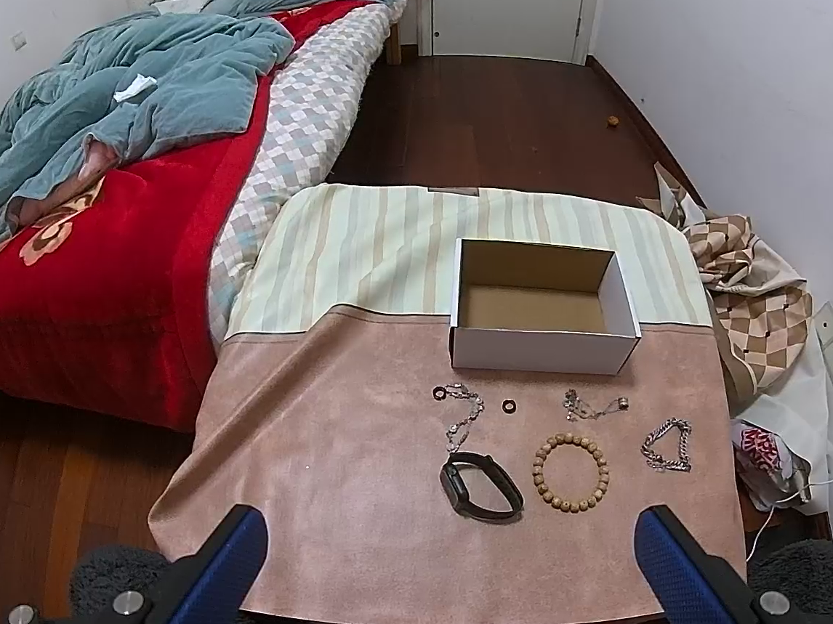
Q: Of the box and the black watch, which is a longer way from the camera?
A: The box
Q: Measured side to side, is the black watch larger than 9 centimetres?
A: No
